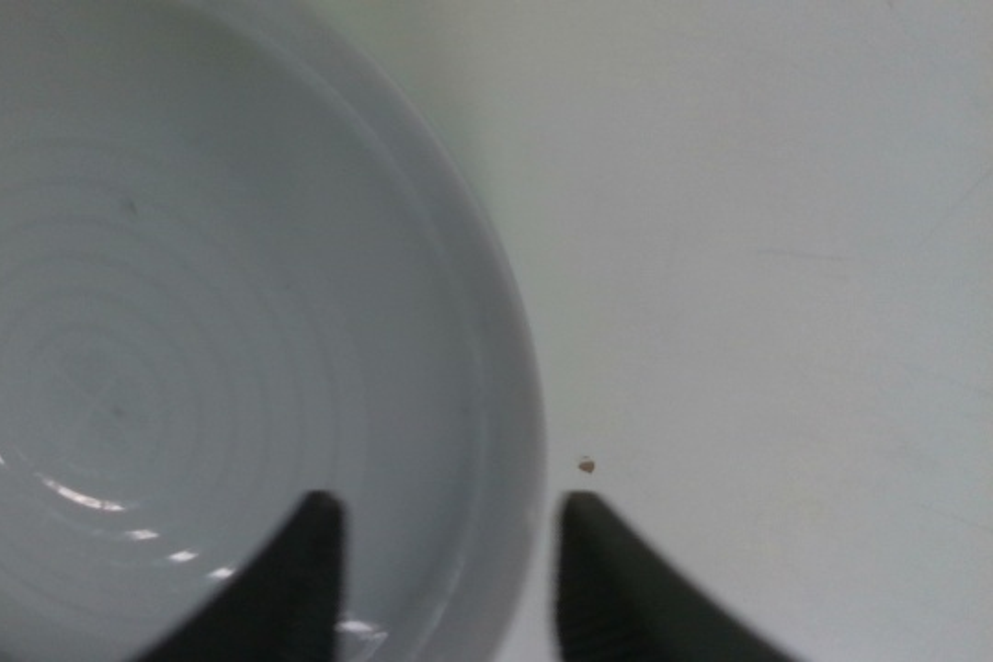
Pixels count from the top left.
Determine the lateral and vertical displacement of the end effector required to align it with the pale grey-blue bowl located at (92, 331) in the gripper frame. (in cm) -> 7.1 centimeters to the left, then 1.1 centimeters up.
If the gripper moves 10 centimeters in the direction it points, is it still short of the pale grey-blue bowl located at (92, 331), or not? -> No.
